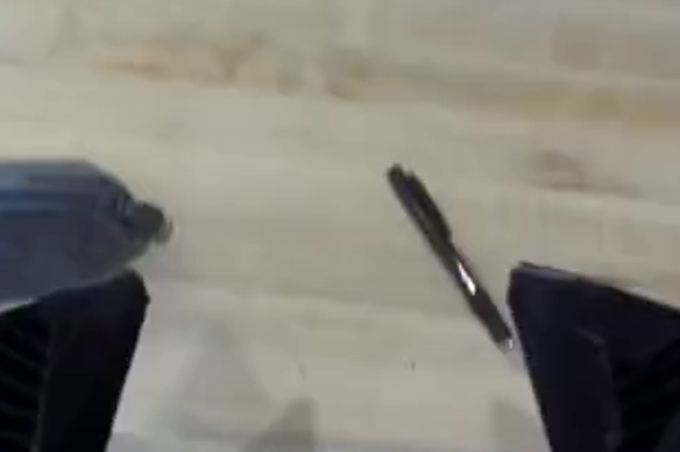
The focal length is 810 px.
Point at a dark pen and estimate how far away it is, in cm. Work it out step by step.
Location: (422, 210)
Endpoints: (394, 166), (511, 350)
Apparent span = sqrt((511 - 394)^2 + (350 - 166)^2) = 218 px
True span: about 13.3 cm
Depth = focal length * true span / apparent span = 810 * 13.3 / 218 = 49.4 cm
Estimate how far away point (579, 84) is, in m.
0.539
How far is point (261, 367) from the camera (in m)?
0.469
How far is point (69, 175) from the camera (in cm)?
42.0
